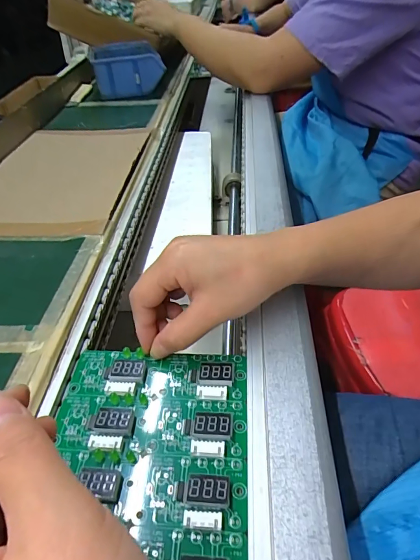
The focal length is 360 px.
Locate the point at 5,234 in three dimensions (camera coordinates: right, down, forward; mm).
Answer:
(-214, -47, 379)

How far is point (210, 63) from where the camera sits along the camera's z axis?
0.756m

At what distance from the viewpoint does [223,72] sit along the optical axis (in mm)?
751

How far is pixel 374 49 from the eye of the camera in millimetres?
617

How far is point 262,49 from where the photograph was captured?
69.1cm

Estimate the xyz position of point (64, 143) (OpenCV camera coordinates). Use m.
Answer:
(-0.212, -0.199, 0.527)

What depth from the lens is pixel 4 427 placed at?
0.127 m

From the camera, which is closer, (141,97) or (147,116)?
(147,116)

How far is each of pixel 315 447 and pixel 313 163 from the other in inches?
27.73

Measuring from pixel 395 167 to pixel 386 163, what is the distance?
0.082ft

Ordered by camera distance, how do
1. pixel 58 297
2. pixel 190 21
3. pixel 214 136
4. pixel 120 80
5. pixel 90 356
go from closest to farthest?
1. pixel 90 356
2. pixel 58 297
3. pixel 120 80
4. pixel 190 21
5. pixel 214 136

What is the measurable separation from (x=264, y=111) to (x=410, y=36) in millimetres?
280

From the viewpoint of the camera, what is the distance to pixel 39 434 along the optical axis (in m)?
0.128

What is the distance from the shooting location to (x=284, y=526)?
18.0 cm

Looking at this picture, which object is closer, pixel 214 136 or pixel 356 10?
pixel 356 10

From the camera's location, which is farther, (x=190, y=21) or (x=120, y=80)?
(x=190, y=21)

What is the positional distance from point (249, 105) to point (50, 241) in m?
0.470

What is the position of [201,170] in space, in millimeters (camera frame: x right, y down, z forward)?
(-14, -184, 606)

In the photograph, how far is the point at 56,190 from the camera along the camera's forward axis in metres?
0.490

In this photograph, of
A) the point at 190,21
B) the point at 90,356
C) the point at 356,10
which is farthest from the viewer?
the point at 190,21

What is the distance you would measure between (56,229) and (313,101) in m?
0.783

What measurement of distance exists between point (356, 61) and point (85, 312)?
63.0cm

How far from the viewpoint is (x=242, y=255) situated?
0.241 m
